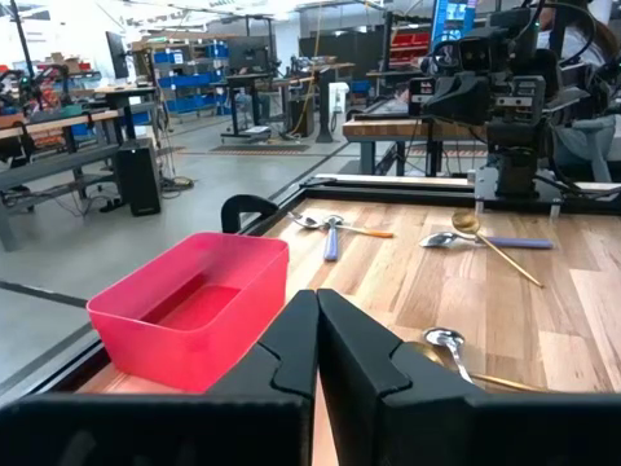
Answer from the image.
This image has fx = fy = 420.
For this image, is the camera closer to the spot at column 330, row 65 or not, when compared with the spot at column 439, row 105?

no

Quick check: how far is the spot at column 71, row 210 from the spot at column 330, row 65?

10.5 ft

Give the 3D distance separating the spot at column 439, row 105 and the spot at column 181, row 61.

17.1 ft

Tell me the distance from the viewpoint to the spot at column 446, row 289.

1.5 ft

